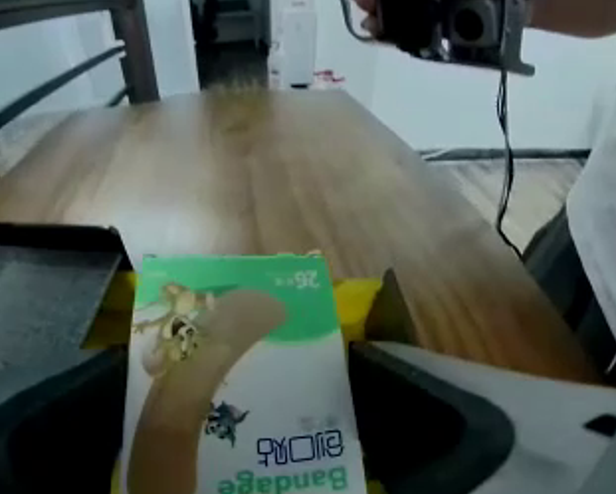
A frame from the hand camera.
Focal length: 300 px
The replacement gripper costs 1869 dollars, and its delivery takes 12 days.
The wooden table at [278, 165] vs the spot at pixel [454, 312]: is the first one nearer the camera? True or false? False.
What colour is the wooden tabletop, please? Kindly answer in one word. Brown
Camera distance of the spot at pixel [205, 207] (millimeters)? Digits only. 272
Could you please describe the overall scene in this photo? A gripper with dark jaws is in the foreground, with an upside-down box between them, above or near a long wooden surface. A hand at the top right is holding a dark device with a cable hanging down. The room behind has pale walls, and a dark metal frame stands at the left.
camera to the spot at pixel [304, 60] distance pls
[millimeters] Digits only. 2655
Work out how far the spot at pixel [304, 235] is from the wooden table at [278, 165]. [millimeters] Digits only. 122
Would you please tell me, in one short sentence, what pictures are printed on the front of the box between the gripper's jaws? It shows two small cartoon animal characters and a long, curved tan strip.
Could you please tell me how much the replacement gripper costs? 1869 dollars
